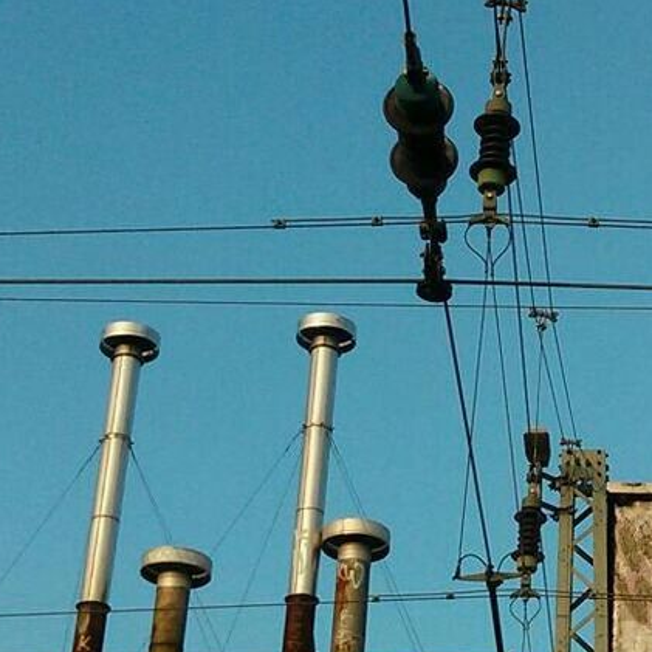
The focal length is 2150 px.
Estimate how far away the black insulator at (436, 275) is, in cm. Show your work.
Edge pixels: (441, 237), (430, 305)
True size ~ 34.2 cm
Size in the image = sqrt((441 - 430)**2 + (305 - 237)**2) = 69 px
Distance from the camera = focal length * true size / size in the image = 2150 * 34.2 / 69 = 1065.7 cm
